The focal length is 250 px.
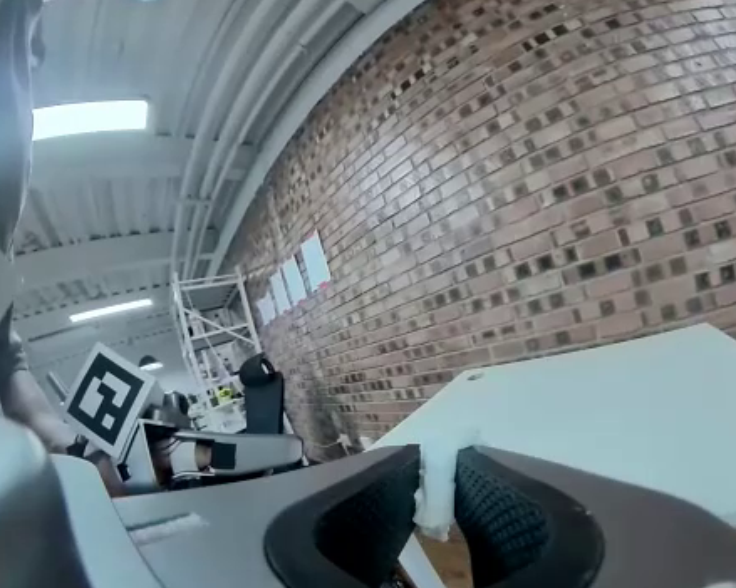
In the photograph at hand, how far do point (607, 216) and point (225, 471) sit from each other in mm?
885

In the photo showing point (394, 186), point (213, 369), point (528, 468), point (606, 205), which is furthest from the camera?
point (213, 369)

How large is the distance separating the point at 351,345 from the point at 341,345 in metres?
0.09

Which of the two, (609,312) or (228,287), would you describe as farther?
(228,287)

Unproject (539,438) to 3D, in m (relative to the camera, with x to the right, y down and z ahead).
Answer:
(0.264, 0.234, 0.302)

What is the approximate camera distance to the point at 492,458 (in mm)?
75

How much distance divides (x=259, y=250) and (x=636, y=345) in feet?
7.90

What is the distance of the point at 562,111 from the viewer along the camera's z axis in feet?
1.74

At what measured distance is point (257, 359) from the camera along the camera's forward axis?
1.42 metres

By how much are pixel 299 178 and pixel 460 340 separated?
1384 millimetres

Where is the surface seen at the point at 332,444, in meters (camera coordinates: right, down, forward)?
(-0.302, 1.081, 1.697)

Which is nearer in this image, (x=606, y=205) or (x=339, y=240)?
(x=606, y=205)

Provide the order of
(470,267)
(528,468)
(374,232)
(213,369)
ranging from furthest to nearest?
(213,369) > (374,232) > (470,267) > (528,468)

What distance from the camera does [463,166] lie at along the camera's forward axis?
0.80 meters

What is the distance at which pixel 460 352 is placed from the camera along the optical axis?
2.871 feet

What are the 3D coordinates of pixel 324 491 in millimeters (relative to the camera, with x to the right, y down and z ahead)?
(-16, 56, 63)

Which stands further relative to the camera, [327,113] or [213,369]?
[213,369]

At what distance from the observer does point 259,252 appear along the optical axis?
215.5cm

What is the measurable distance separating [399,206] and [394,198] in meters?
0.05

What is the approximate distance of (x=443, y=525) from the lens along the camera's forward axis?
81 millimetres

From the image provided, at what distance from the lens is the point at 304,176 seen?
1.54 meters

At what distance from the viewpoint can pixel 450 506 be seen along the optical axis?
8.3 cm

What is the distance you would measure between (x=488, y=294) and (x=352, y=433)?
1.24m
